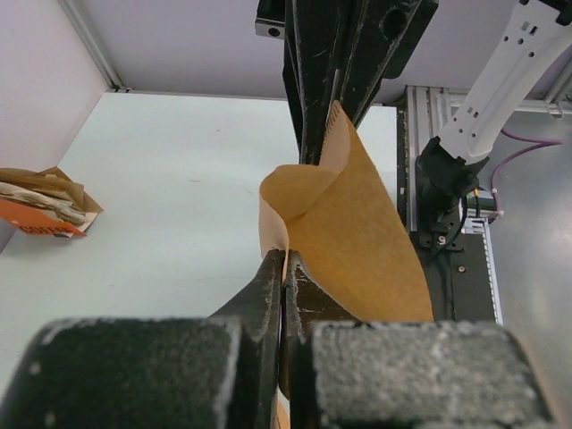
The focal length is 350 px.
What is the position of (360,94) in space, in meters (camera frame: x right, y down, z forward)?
(0.027, -0.047, 0.133)

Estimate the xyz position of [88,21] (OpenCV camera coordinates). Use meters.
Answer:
(-0.444, -0.433, 0.763)

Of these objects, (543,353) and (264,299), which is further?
(543,353)

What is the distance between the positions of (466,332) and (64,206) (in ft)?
2.20

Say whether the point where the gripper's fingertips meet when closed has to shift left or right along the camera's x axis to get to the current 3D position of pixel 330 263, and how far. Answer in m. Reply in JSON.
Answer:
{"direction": "right", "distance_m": 0.018}

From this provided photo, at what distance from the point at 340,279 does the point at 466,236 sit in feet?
1.73

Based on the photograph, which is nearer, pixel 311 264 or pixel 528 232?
pixel 311 264

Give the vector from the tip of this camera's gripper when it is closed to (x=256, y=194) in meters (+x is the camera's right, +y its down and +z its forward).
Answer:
(-0.061, -0.060, 0.512)

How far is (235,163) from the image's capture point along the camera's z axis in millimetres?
705

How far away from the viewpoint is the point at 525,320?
509 mm

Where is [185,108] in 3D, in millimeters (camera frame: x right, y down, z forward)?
(-238, -249, 800)

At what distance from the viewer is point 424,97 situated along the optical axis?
768mm

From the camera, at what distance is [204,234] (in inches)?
24.53

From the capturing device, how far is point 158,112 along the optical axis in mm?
801

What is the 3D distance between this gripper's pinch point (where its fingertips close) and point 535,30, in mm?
391

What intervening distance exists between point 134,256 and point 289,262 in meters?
0.55

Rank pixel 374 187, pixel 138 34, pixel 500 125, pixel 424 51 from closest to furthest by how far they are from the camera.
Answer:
pixel 374 187 → pixel 500 125 → pixel 424 51 → pixel 138 34

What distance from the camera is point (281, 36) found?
182 millimetres

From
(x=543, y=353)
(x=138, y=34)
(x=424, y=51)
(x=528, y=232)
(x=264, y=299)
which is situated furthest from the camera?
(x=138, y=34)

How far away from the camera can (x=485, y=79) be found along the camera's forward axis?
41.9 cm

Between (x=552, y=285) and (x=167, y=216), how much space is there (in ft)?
2.14

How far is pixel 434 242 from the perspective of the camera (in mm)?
572

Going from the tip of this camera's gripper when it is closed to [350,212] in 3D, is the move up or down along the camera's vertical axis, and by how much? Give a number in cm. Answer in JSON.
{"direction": "up", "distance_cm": 1.9}

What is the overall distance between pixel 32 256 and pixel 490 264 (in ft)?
2.58

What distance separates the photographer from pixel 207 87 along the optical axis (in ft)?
2.87

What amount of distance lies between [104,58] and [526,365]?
3.313ft

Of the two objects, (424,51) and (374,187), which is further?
(424,51)
